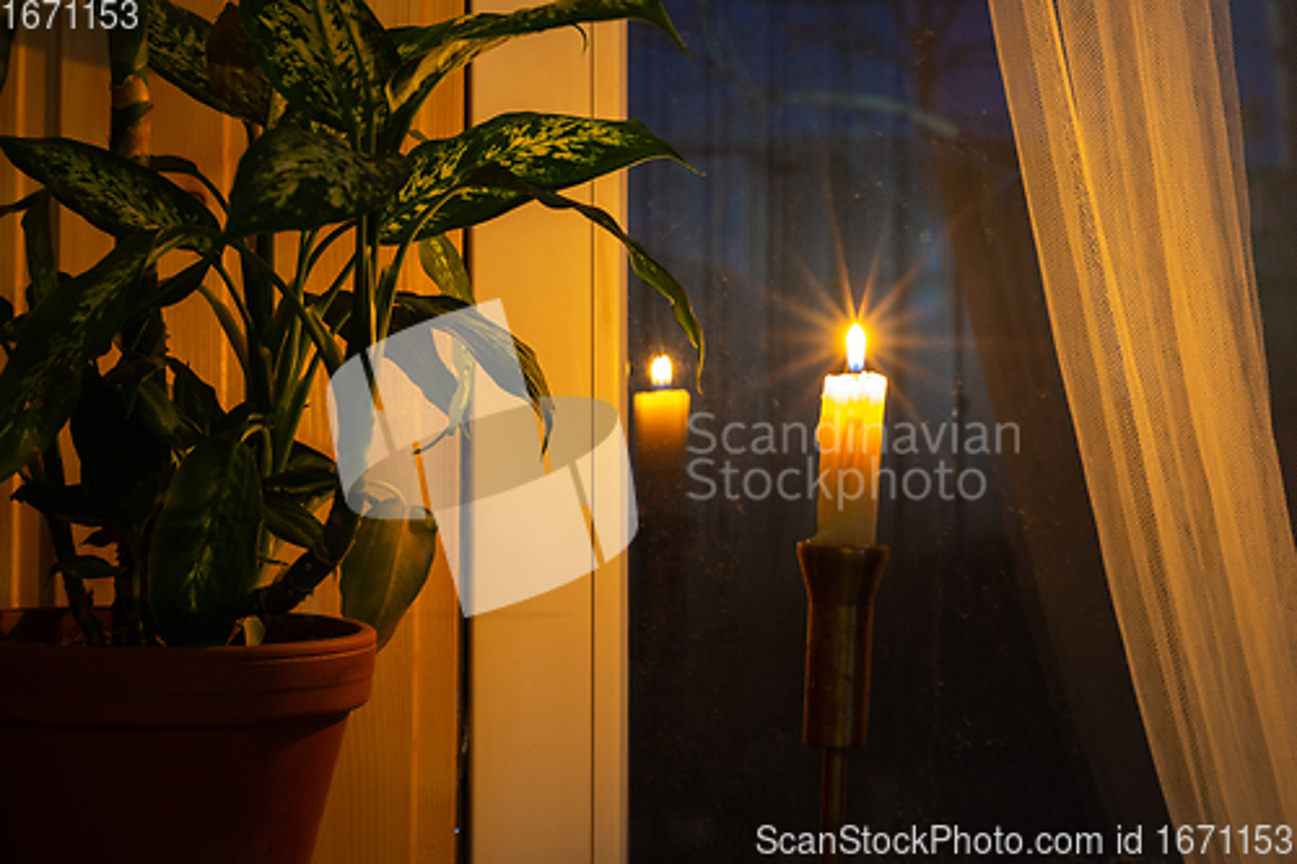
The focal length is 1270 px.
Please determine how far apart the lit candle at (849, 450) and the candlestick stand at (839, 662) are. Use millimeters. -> Just about 71 mm.
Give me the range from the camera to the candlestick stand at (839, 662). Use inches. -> Close to 16.7 in.
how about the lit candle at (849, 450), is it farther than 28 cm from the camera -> yes
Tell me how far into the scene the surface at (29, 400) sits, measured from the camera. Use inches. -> Somewhere near 14.1 in.
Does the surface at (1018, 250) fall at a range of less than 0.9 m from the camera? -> yes
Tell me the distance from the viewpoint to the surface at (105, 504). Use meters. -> 0.393 m.
